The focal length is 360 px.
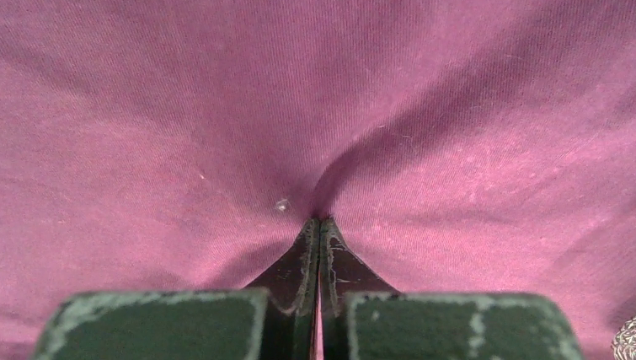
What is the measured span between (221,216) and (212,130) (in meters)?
0.039

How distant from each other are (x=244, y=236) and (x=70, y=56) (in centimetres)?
8.5

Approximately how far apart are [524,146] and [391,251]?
0.069 meters

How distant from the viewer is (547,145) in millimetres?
128

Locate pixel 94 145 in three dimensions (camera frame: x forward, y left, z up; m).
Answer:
(0.120, 0.074, 0.011)

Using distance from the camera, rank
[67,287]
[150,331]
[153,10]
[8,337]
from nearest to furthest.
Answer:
[150,331] < [153,10] < [67,287] < [8,337]

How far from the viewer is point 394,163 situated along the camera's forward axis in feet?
0.425

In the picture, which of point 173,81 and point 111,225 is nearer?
point 173,81

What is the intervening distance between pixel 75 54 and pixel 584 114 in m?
0.160

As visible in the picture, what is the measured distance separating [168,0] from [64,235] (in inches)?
4.19

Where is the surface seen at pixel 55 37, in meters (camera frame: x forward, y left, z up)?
(0.099, 0.071, 0.039)

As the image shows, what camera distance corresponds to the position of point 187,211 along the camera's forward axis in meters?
0.140

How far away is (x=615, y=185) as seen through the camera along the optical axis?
0.141 m

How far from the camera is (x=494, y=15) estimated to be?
0.099 m

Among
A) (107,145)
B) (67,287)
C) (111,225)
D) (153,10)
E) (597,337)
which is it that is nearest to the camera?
(153,10)

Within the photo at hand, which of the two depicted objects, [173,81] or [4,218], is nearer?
[173,81]

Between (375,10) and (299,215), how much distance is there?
0.260ft

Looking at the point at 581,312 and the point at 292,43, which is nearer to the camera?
the point at 292,43

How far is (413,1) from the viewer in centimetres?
9.6

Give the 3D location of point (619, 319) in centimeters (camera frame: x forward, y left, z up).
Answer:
(20.8, -17.7, -8.2)

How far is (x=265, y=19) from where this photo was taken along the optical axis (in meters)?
0.098

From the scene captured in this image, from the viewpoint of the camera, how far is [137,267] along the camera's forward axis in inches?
6.28

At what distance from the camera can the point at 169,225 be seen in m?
0.144
